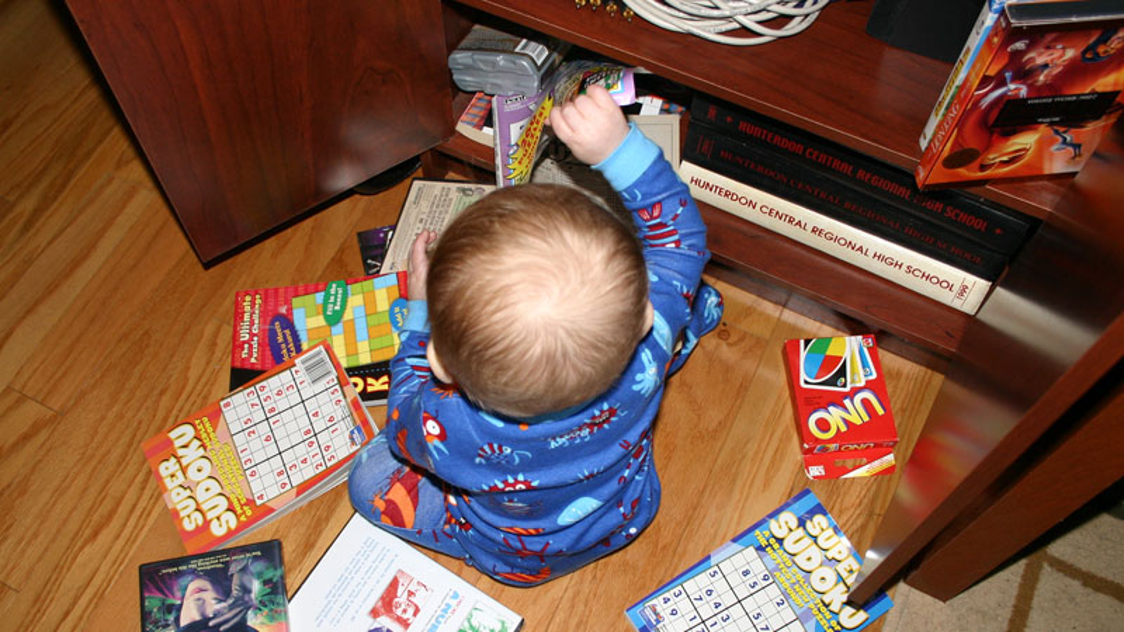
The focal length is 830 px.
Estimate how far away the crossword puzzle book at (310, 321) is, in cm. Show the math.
Edge pixels: (232, 338), (399, 338)
True size ≈ 23.1 cm
Size in the image = 399 - 232 = 167 px
Depth = focal length * true size / size in the image = 830 * 23.1 / 167 = 114.8 cm
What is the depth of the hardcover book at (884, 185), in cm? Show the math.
Edge pixels: (690, 113), (1027, 239)
True size ≈ 41.6 cm
Size in the image = sqrt((1027 - 690)^2 + (239 - 113)^2) = 360 px
Depth = focal length * true size / size in the image = 830 * 41.6 / 360 = 95.9 cm
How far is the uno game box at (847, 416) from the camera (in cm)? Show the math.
Edge pixels: (828, 337), (856, 477)
True size ≈ 18.7 cm
Size in the image = sqrt((856 - 828)^2 + (477 - 337)^2) = 143 px
Depth = focal length * true size / size in the image = 830 * 18.7 / 143 = 108.5 cm
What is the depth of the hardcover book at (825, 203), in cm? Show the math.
Edge pixels: (684, 140), (1004, 268)
True size ≈ 42.0 cm
Size in the image = sqrt((1004 - 684)^2 + (268 - 140)^2) = 345 px
Depth = focal length * true size / size in the image = 830 * 42.0 / 345 = 101.0 cm
